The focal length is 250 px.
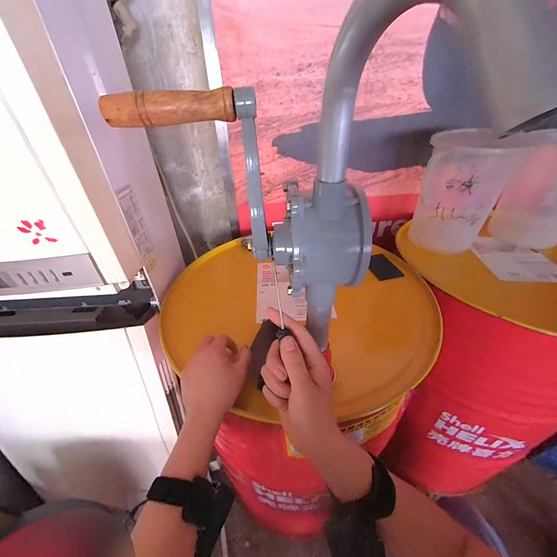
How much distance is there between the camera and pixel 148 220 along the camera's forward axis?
0.526 metres

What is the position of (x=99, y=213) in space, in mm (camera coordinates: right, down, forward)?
(-280, -101, 386)

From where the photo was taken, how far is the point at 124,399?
0.666m

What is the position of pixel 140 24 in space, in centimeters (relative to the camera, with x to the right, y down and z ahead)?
(-31.3, -57.5, 56.1)

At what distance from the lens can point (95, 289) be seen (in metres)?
0.471

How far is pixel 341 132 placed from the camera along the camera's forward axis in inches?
7.53

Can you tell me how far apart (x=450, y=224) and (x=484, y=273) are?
143mm

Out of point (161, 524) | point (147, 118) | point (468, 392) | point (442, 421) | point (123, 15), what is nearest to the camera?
point (147, 118)

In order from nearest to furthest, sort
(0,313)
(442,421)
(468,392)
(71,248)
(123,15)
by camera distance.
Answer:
(71,248), (123,15), (0,313), (468,392), (442,421)

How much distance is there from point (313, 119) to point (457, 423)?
3.031 feet

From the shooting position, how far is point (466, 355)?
0.594m

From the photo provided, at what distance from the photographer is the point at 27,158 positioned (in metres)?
0.326

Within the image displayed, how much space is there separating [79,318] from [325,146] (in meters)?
0.601

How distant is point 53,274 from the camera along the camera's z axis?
0.421 metres

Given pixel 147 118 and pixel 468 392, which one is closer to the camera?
pixel 147 118

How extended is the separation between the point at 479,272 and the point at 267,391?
0.617 meters

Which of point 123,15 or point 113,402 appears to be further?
point 113,402

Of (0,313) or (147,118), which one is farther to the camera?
(0,313)

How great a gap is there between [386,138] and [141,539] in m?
0.899

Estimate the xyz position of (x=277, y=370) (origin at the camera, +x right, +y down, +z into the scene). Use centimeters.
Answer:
(-0.1, 9.9, 26.7)

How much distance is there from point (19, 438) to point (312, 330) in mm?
838

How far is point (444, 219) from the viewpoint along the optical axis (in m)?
0.633

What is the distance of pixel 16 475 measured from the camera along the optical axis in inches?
27.71
